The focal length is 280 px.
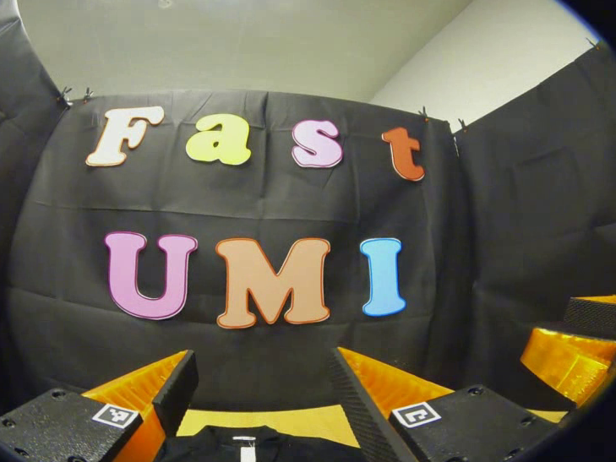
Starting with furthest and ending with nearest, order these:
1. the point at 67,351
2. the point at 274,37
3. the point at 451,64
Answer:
1. the point at 274,37
2. the point at 451,64
3. the point at 67,351

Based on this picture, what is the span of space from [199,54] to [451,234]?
2.288 metres

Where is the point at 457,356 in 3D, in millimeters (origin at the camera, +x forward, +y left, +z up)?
(787, -584, -529)

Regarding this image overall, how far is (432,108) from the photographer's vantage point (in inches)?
60.19

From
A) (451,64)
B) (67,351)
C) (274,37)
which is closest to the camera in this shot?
(67,351)

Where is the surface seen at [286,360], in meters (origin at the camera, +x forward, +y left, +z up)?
(0.691, 0.050, -0.425)

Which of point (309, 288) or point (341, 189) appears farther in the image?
point (341, 189)

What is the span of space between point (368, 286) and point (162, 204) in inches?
27.45

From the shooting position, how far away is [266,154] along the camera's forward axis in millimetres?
844

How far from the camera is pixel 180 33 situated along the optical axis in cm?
135.3

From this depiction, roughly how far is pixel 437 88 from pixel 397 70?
0.659m

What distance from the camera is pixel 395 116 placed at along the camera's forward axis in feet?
3.326

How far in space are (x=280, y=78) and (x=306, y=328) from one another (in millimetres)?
2280

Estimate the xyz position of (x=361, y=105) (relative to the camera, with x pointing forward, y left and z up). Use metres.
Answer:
(0.988, -0.240, 0.580)

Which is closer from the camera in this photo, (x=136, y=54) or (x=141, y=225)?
(x=141, y=225)

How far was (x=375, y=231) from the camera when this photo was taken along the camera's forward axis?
847 mm

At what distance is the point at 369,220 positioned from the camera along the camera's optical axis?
0.849 metres

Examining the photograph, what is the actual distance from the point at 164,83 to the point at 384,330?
8.858 ft

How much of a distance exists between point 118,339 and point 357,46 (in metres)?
2.523

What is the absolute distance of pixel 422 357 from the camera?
2.692 ft

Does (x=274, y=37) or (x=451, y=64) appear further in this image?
(x=274, y=37)

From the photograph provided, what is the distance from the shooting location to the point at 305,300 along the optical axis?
2.418 ft

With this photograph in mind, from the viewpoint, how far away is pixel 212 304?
2.216ft
